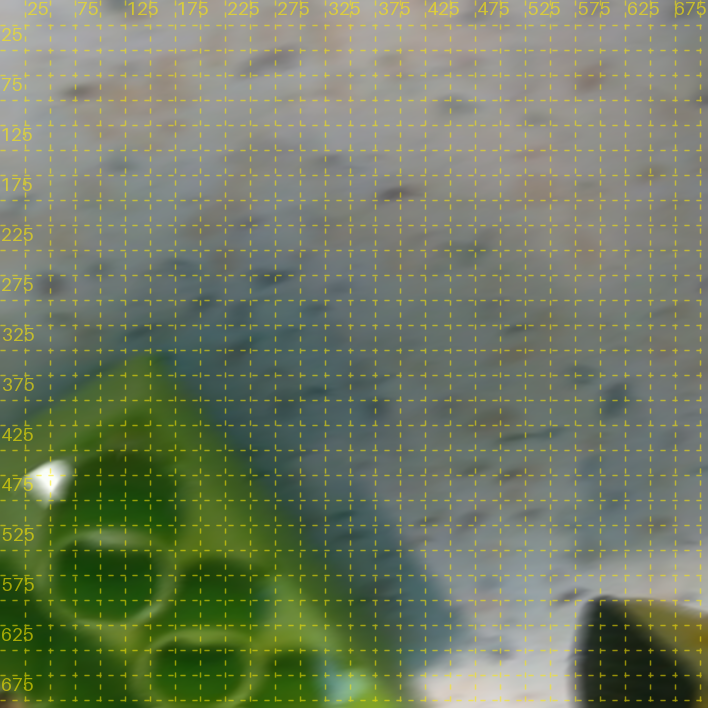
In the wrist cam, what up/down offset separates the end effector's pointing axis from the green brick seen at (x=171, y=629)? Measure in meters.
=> 0.009 meters up.
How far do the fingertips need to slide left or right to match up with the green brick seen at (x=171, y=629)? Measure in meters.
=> 0.012 meters left.
